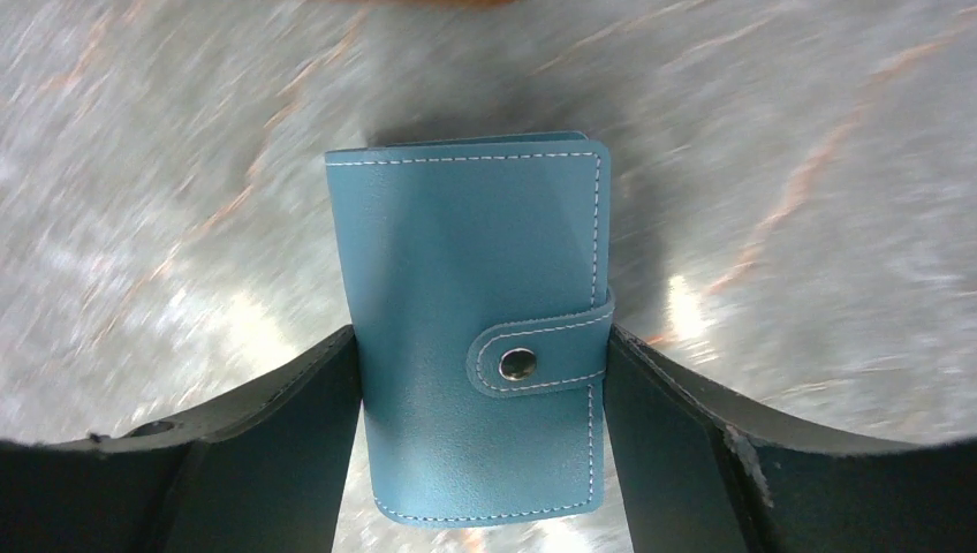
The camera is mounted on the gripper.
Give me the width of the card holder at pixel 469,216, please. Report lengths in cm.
Looks like 6.6 cm.
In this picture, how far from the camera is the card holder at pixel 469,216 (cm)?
It's roughly 11.8 cm from the lens.
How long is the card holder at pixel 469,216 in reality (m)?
Roughly 0.103 m at its longest.
